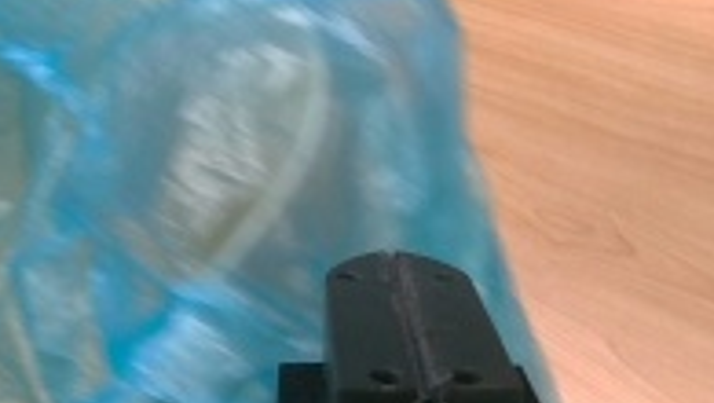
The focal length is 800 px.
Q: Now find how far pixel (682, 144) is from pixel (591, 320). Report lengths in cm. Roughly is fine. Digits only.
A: 11
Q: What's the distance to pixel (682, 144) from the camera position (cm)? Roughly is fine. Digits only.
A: 44
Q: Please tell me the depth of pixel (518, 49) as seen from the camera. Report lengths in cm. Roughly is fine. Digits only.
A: 52
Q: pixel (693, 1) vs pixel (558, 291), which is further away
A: pixel (693, 1)
